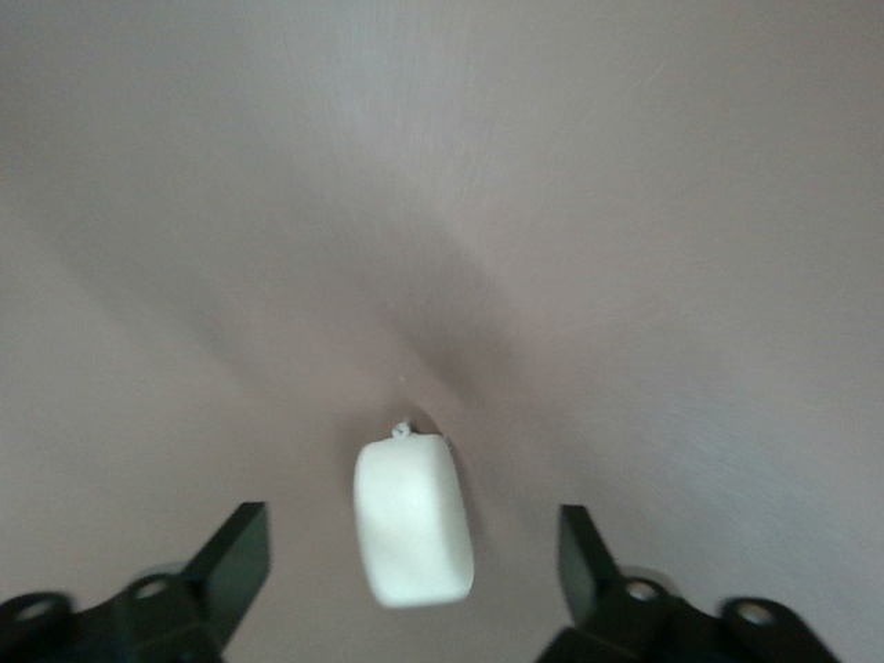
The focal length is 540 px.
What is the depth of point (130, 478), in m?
0.247
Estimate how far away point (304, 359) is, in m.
0.229
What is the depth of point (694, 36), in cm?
19.5
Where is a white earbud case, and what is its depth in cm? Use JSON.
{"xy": [412, 522], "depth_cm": 19.7}
